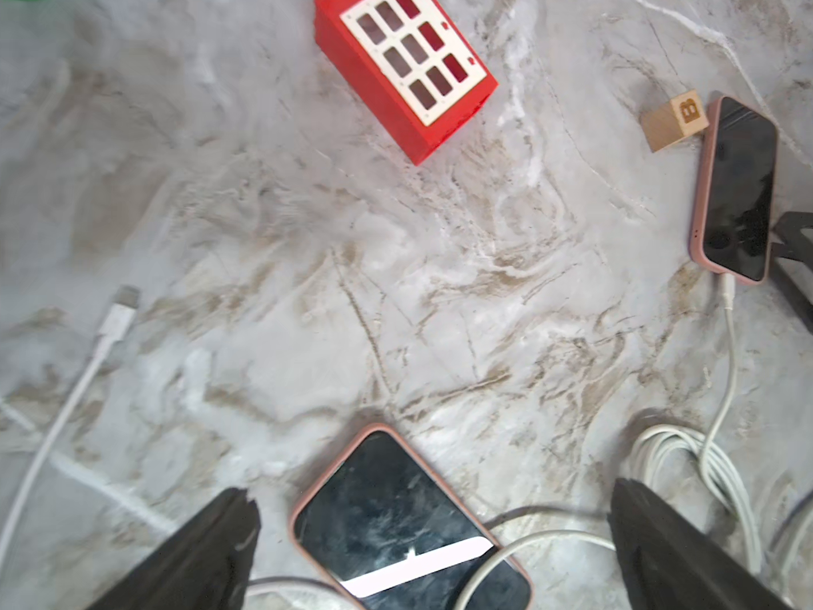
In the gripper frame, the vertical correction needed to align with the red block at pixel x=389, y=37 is 10.7 cm up.
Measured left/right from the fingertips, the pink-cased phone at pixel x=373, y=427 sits 3.3 cm left.
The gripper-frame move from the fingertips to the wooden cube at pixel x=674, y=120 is 18.4 cm right, 6.1 cm up and 25.1 cm forward.
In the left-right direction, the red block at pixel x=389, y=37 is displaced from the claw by 2.5 cm left.
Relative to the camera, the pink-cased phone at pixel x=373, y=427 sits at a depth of 21.6 cm.
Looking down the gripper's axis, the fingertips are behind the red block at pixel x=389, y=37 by 19.3 cm.
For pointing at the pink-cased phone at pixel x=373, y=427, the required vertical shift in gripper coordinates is down.
